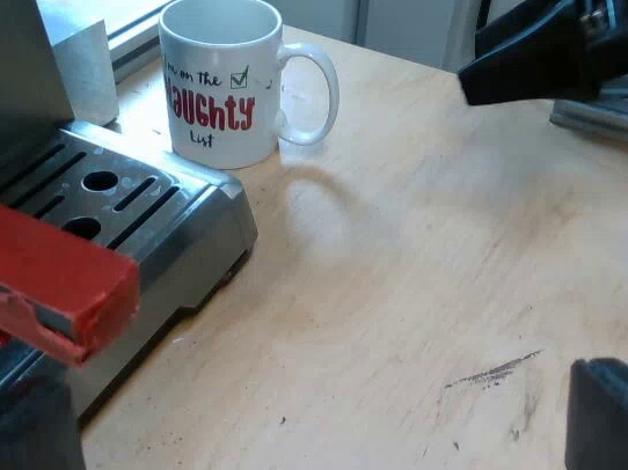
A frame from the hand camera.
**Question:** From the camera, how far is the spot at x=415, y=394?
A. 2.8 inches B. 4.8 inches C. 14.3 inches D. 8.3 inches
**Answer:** C

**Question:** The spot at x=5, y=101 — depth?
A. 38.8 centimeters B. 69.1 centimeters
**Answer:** A

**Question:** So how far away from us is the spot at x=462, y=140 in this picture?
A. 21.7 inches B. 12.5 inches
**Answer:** A

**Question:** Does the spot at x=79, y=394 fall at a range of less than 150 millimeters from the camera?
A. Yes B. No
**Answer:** B

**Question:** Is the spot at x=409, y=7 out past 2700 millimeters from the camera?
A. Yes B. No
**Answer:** B

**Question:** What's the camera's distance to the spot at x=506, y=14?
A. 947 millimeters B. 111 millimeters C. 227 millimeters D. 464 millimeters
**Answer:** D

